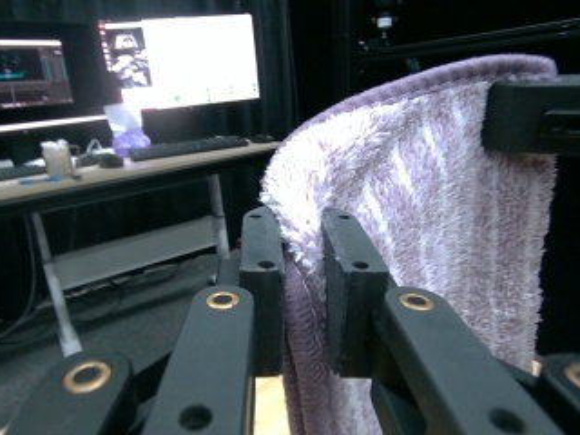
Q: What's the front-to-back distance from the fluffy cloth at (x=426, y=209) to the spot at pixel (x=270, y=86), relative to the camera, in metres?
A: 2.24 meters
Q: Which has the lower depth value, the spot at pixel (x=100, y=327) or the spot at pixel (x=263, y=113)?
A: The spot at pixel (x=100, y=327)
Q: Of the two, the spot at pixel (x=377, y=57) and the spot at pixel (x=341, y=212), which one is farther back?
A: The spot at pixel (x=377, y=57)
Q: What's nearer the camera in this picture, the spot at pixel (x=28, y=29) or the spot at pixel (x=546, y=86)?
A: The spot at pixel (x=546, y=86)
